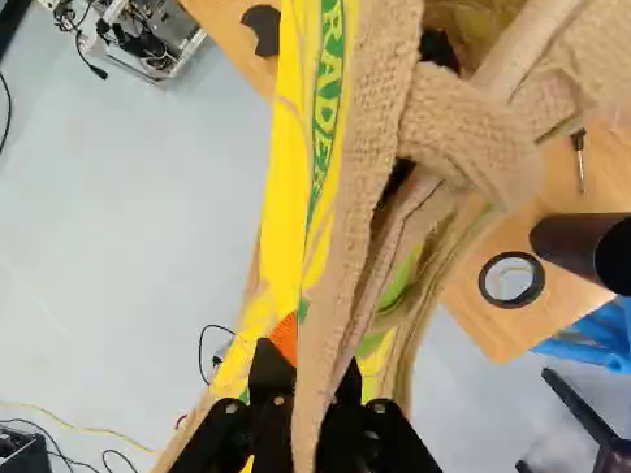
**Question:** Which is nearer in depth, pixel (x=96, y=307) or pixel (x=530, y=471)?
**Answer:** Closer: pixel (x=530, y=471)

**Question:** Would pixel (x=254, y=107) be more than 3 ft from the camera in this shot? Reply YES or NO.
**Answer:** YES

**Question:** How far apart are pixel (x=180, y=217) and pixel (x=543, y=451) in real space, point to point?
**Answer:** roughly 6.0 ft

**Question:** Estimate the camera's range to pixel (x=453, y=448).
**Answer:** 4.2 ft from the camera.

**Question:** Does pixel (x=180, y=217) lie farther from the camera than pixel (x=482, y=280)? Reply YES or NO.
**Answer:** YES

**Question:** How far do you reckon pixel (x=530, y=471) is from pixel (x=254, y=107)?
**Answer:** They're about 6.0 ft apart.

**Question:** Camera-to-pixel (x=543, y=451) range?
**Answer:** Roughly 3.9 ft.

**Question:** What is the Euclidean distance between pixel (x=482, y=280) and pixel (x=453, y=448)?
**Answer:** Best guess: 3.9 ft.

